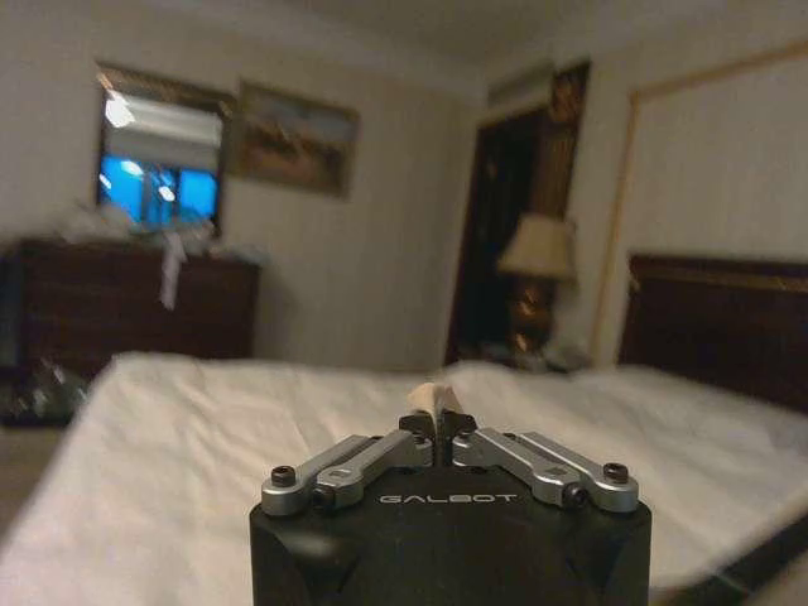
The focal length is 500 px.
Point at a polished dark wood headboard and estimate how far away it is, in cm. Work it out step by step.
Pixel: (722, 322)
Opposite edges: (713, 384), (720, 260)
Apparent size = √((720 - 713)² + (384 - 260)²) = 124 px
Real size ≈ 49.9 cm
Distance = focal length · real size / apparent size = 500 · 49.9 / 124 = 201.2 cm
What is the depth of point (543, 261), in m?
2.60
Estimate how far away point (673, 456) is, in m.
1.11
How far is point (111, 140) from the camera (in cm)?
294.0
